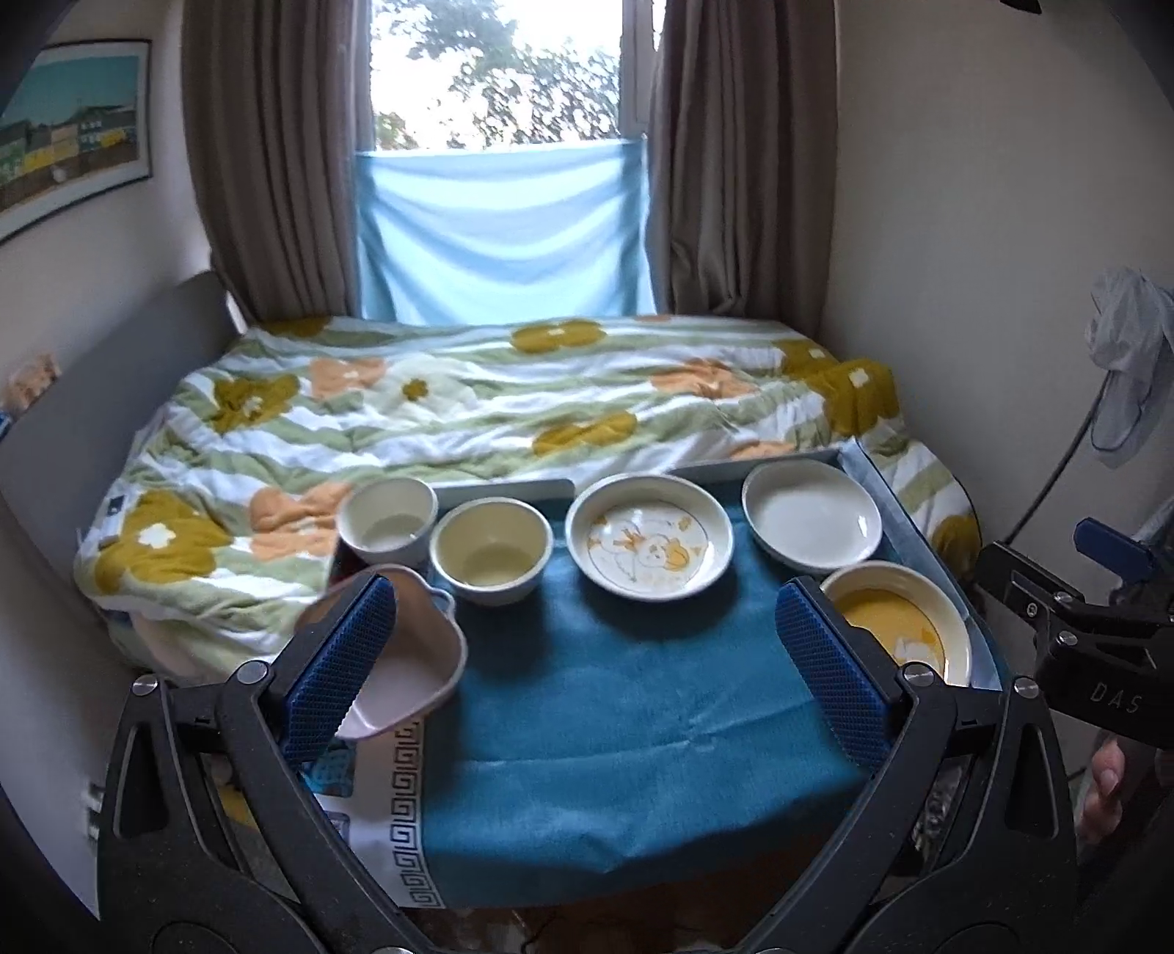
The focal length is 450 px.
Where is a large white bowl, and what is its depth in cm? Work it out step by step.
Pixel: (650, 538)
Opposite edges: (566, 538), (732, 538)
Span in the image = 732 - 566 = 166 px
Actual span ≈ 16.6 cm
Distance from the camera = focal length * actual span / span in the image = 450 * 16.6 / 166 = 45.0 cm
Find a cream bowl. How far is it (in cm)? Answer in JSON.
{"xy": [491, 548], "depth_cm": 43.2}
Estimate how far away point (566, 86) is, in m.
1.058
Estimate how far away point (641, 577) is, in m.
0.411
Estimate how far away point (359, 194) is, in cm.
106.4
